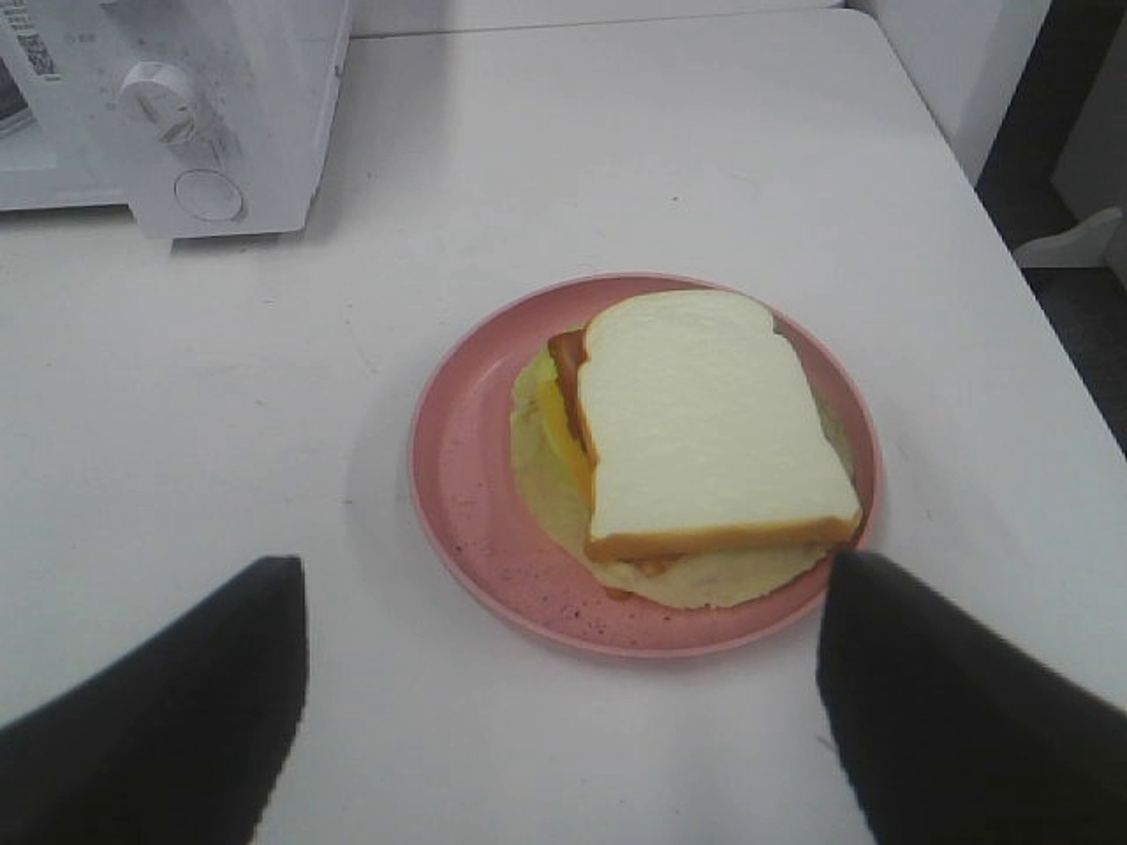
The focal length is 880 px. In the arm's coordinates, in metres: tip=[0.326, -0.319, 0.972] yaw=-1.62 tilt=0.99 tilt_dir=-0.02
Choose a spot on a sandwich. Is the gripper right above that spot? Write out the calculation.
Sandwich: at (703, 440)
Spot straight below the gripper: below the picture
Offset right in the picture ~ 0.056 m
Offset up in the picture ~ 0.153 m
Picture right, in the arm's axes = (cos(yaw), sin(yaw)) = (cos(-1.62), sin(-1.62)) = (-0.049, -0.999)
Picture up, in the arm's axes = (-sin(yaw), cos(yaw)) = (0.999, -0.049)
Move = offset right * picture right + offset up * picture up = 0.056 * (-0.049, -0.999) + 0.153 * (0.999, -0.049) = (0.150, -0.063) m
Goal = tip + move = (0.326, -0.319) + (0.150, -0.063) = (0.476, -0.382) m
Length of the move = sqrt(0.150**2 + (-0.063)**2) = 0.163 m
Lined up (within 0.02 m)? 0.163 >= 0.02, so no
